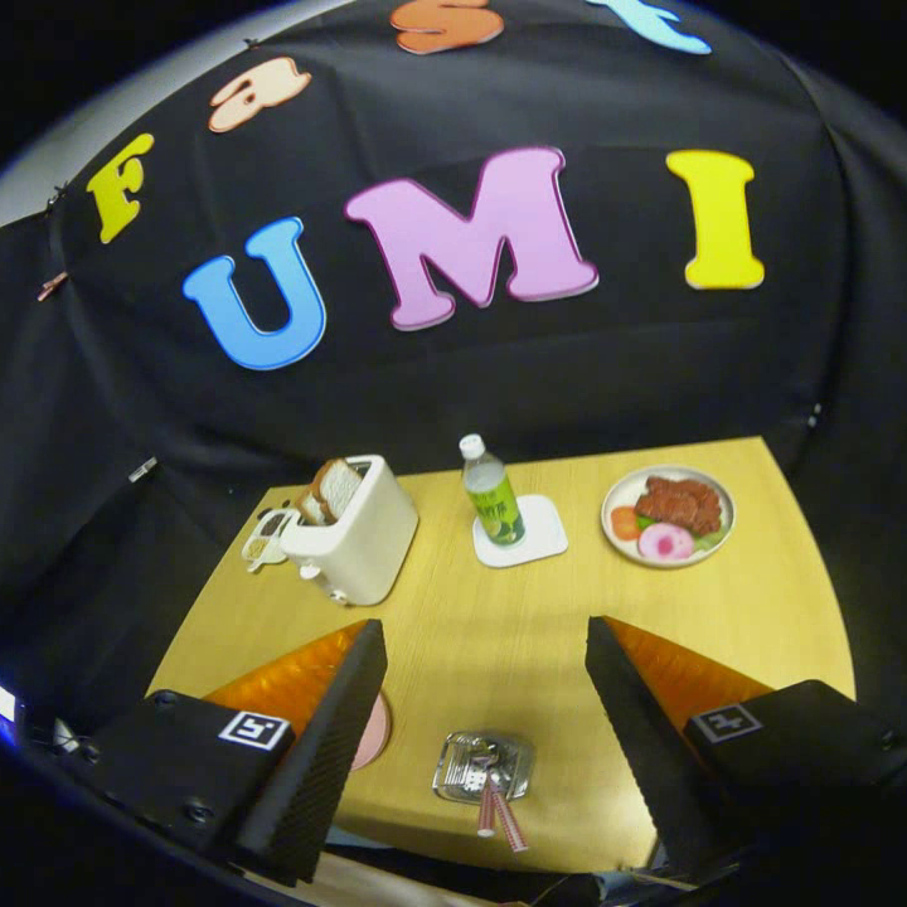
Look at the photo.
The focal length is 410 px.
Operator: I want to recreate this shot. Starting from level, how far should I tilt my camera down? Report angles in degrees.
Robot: 32
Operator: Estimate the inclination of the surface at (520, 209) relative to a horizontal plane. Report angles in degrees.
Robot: 89
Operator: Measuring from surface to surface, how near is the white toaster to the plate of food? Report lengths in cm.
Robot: 30.0
